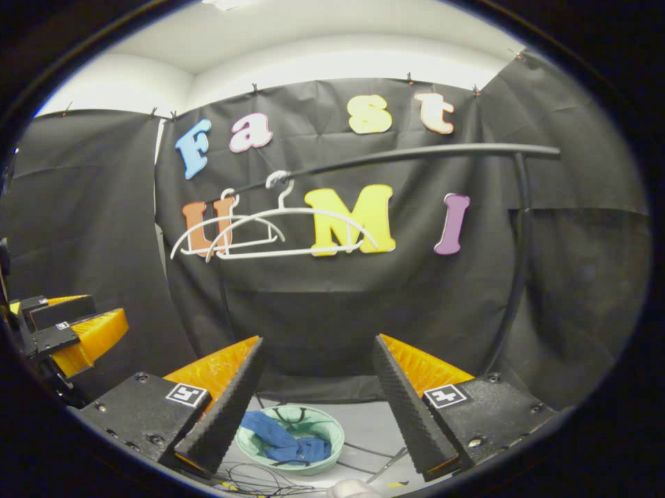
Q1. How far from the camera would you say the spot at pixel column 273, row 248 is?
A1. About 909 mm

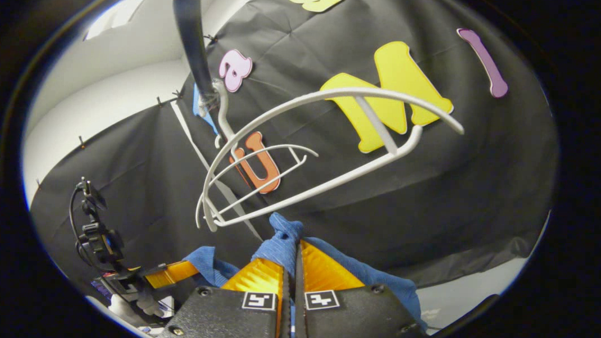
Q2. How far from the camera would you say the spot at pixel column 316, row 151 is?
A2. About 654 mm

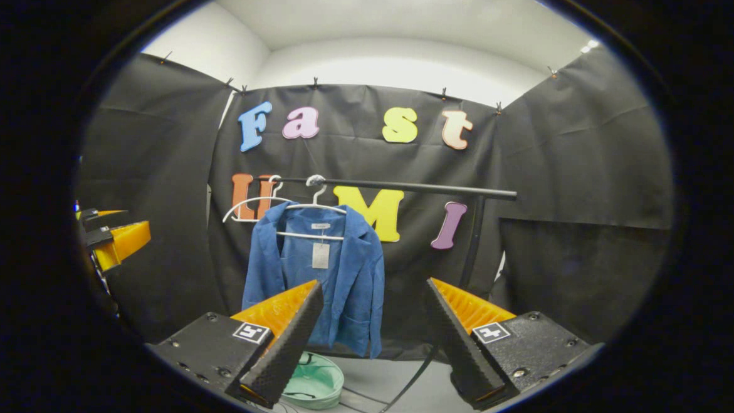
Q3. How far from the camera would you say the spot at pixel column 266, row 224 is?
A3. About 541 mm

